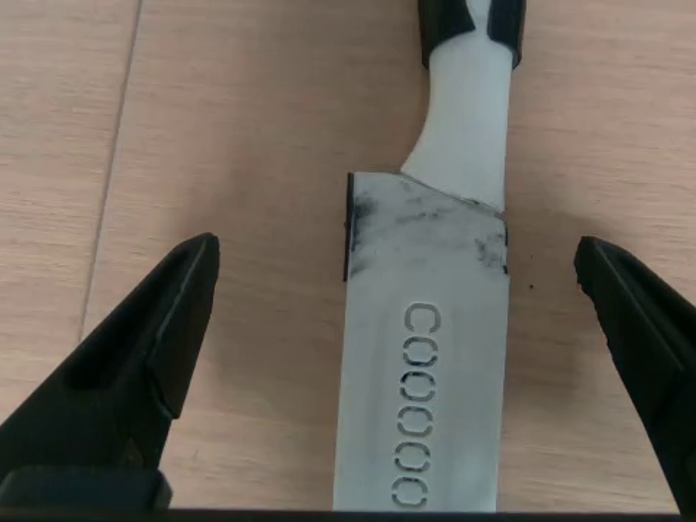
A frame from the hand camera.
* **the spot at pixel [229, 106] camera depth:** 6 inches
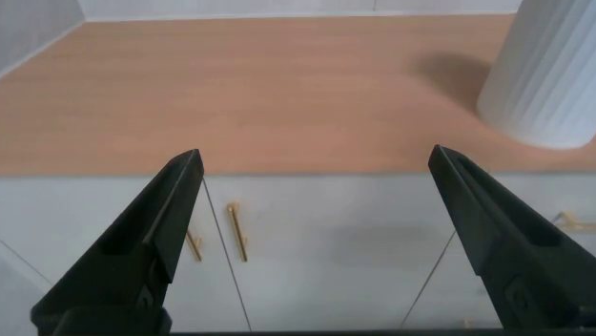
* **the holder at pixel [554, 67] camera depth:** 14 inches
